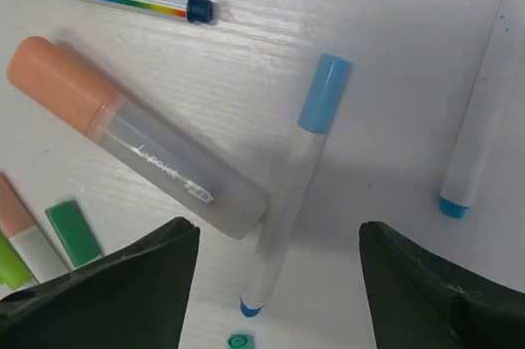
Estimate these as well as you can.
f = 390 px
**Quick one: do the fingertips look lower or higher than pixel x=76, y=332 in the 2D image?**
In the 2D image, the fingertips appear higher than pixel x=76, y=332.

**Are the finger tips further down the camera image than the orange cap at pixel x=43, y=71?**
Yes.

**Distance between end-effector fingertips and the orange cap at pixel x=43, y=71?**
It's 0.111 m.

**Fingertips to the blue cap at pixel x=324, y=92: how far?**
That's about 0.056 m.

